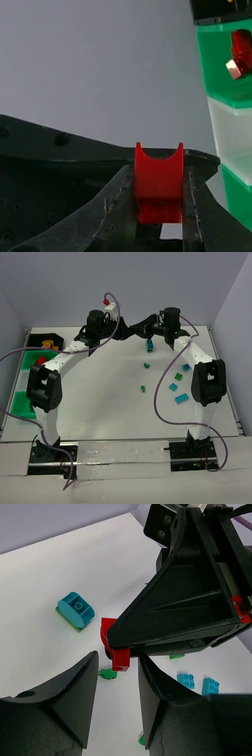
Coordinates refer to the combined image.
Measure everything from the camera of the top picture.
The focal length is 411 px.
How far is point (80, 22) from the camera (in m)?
0.74
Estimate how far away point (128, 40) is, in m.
0.76
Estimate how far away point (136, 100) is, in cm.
79.1
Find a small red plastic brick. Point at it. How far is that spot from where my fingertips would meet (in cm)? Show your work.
Where the fingertips would meet: at (160, 174), depth ≈ 14.9 cm
Small red plastic brick: at (157, 179), depth ≈ 12.9 cm
Ahead = object depth - fingertip depth = 12.9 - 14.9 = -2.0 cm
Right of the fingertips ≈ 0.0 cm
Down from the fingertips ≈ -0.1 cm
Distance = √(ahead² + right² + down²) = √((-2.0)² + 0.0² + (-0.1)²) = 2.0 cm
